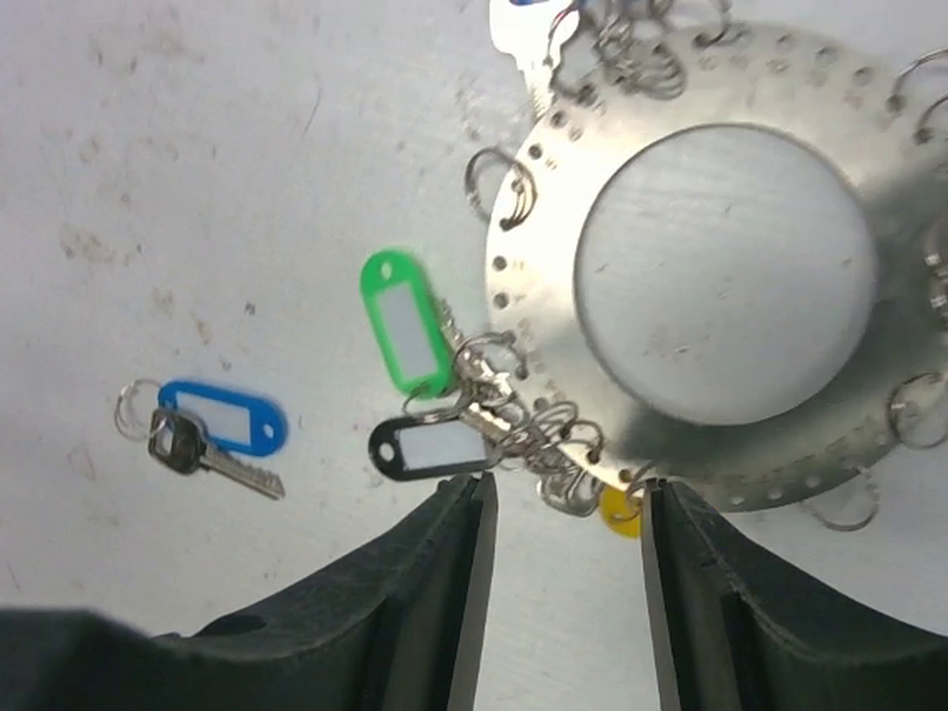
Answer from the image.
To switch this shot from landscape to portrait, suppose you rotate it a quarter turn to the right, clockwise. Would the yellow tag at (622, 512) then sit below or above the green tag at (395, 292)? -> below
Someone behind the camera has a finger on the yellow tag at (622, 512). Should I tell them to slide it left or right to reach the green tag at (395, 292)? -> left
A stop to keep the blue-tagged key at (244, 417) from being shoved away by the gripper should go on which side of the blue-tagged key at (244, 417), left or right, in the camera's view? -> left
